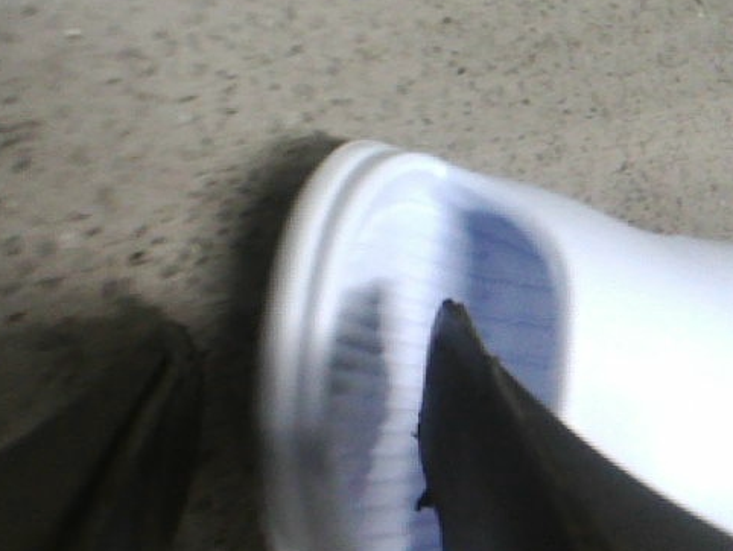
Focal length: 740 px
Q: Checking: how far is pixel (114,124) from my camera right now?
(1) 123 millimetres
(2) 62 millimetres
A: 1
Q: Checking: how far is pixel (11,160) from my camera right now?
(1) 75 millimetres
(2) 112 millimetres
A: 2
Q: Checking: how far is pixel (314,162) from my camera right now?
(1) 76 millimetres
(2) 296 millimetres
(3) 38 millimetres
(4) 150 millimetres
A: 4
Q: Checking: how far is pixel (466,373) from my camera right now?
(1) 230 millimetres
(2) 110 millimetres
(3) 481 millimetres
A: 2
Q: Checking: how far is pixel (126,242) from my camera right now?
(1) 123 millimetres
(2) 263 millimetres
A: 1
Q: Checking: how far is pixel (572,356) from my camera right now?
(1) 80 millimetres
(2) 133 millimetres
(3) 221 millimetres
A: 2
